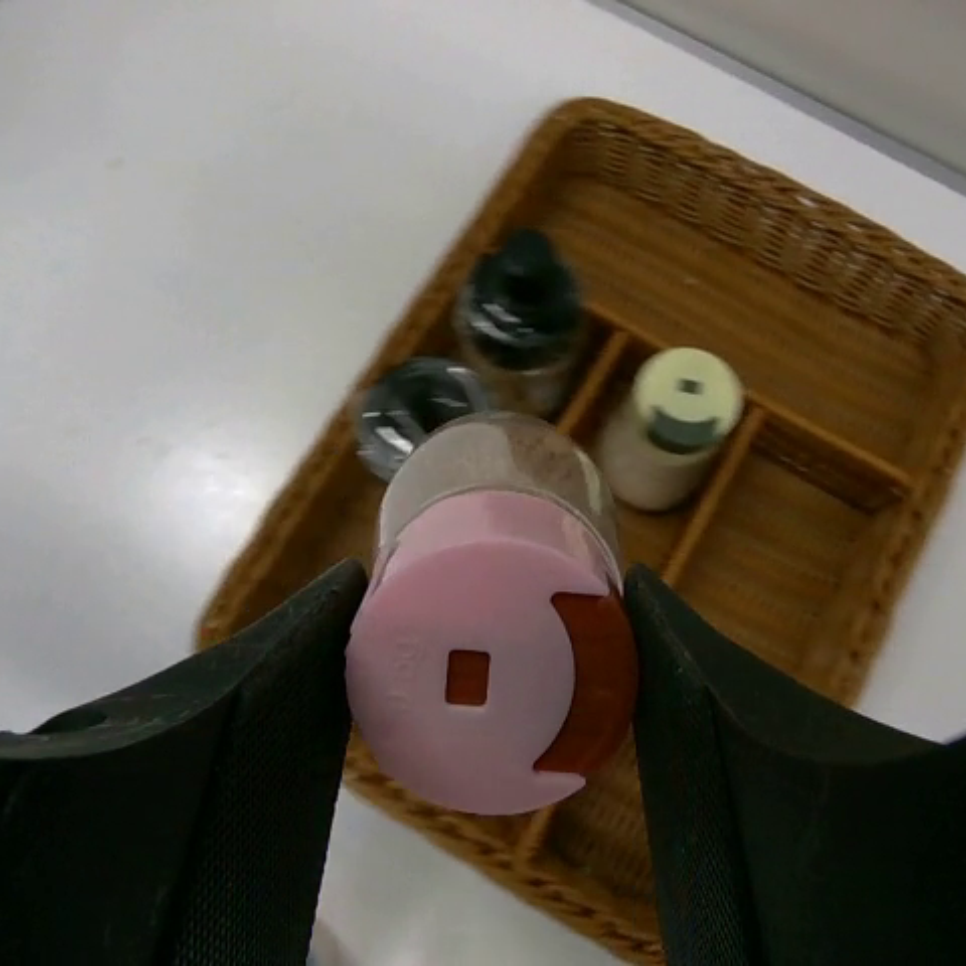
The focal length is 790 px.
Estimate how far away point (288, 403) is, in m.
0.473
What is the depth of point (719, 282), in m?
0.493
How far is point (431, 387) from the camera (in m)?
0.349
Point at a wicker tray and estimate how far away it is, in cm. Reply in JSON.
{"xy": [862, 347], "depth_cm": 48.2}
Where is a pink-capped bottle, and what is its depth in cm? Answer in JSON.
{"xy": [492, 655], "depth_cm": 12.1}
